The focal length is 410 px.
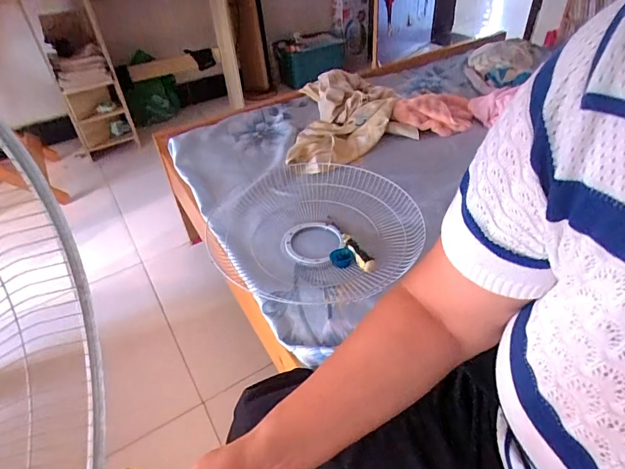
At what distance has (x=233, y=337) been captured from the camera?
46.38 inches

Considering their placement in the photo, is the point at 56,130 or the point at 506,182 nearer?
the point at 506,182

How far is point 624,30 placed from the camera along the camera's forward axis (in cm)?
19.0

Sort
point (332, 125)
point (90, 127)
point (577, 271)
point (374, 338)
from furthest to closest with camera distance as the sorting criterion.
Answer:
point (90, 127) → point (332, 125) → point (374, 338) → point (577, 271)

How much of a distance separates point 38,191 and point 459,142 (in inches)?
40.75

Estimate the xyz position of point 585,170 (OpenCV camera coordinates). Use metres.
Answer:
(0.140, -0.033, 0.210)

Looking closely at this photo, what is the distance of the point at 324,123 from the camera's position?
46.90 inches

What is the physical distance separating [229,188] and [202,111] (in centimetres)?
139.1

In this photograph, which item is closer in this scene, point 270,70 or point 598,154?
point 598,154

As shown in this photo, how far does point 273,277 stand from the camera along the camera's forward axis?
0.778 m

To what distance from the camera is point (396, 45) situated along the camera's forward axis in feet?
8.347

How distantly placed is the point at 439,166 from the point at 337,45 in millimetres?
1527

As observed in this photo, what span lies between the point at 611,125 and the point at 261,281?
0.634 meters

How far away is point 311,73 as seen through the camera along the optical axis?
2.419m

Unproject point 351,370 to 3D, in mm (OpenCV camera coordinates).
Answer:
(34, 119, 358)

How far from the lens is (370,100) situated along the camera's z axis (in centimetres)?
118.2

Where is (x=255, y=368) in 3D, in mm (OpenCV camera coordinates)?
(-154, 365, 1116)

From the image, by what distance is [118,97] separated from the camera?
1.780m

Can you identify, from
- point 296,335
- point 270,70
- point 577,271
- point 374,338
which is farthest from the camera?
point 270,70

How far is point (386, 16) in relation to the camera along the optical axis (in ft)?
7.441

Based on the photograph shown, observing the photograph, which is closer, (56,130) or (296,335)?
(296,335)

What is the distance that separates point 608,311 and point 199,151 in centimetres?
107.7

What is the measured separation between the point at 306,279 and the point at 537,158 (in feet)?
1.908
